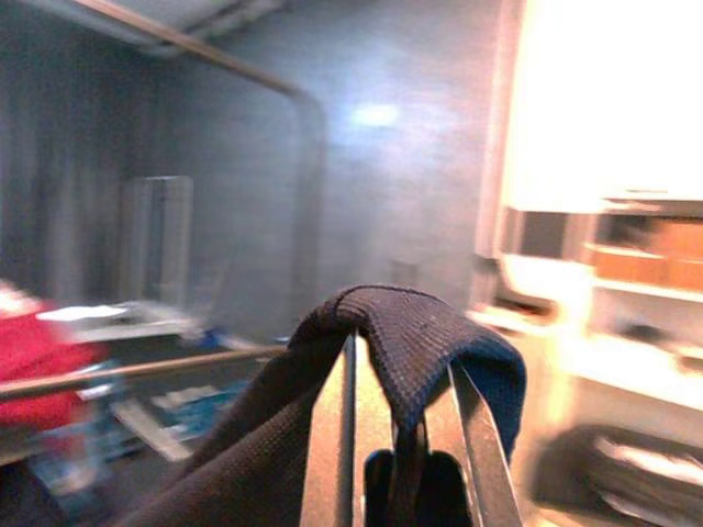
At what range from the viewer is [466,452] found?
0.063 meters

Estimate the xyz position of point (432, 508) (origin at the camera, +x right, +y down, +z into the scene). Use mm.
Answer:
(11, 37, 66)

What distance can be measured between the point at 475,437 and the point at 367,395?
17mm

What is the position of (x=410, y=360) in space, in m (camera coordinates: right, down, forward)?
(0.009, 0.017, 0.076)

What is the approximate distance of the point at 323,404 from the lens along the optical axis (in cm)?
7.2

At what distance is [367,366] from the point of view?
0.077m

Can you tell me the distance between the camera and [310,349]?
0.106 m

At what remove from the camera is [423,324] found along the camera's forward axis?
0.282ft

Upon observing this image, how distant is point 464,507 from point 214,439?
7.7cm

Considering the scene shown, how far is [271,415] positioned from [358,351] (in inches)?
1.60

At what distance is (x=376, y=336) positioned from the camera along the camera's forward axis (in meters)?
0.082

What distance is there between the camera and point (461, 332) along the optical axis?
87mm

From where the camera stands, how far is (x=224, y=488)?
9.4cm

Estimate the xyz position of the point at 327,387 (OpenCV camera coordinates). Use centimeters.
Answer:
(-0.5, 2.1, 7.7)

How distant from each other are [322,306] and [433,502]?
49mm

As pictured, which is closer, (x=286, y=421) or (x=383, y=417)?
(x=383, y=417)

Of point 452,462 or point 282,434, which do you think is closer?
point 452,462

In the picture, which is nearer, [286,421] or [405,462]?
[405,462]

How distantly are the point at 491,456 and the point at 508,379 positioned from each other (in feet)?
0.130

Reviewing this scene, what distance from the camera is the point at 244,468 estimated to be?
0.093 m
